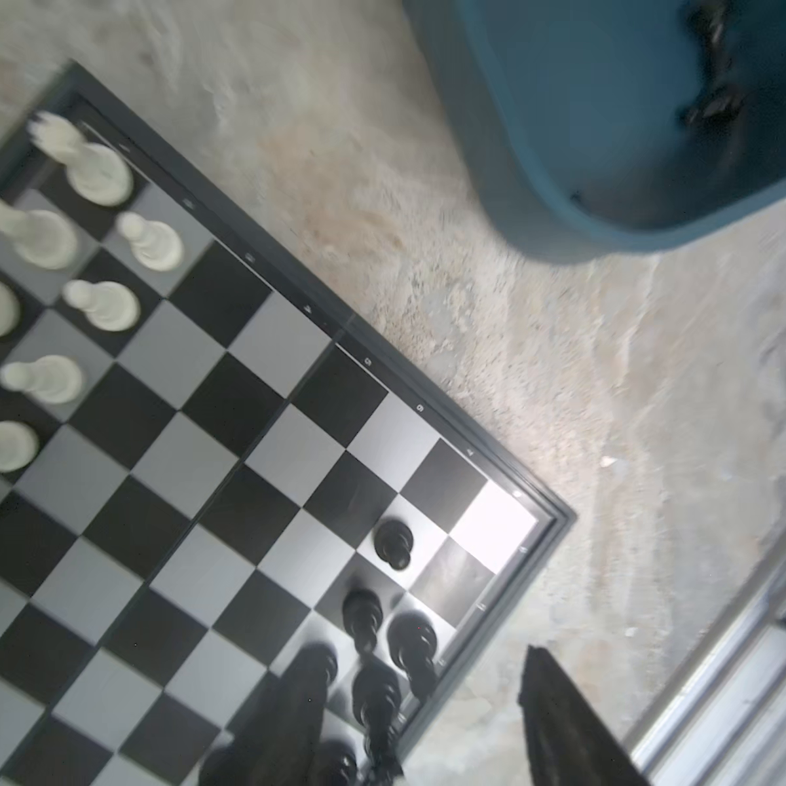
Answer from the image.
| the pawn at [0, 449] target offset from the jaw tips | 144 mm to the left / 11 mm up / 72 mm forward |
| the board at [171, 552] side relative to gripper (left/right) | left |
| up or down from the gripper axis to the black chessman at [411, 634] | down |
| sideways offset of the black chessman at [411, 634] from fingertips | 3 mm to the left |
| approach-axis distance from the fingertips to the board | 68 mm |
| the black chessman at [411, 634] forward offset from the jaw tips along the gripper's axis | 63 mm |
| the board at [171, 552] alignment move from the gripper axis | 94 mm to the left / 30 mm down |
